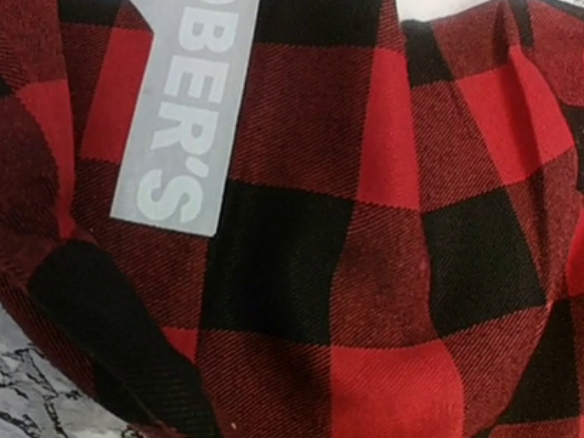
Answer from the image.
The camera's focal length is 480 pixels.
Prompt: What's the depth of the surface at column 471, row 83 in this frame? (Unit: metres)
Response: 0.145

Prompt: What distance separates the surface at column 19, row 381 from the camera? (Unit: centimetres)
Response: 10.1

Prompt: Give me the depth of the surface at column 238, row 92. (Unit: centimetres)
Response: 12.5

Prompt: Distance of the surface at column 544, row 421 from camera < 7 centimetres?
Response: no

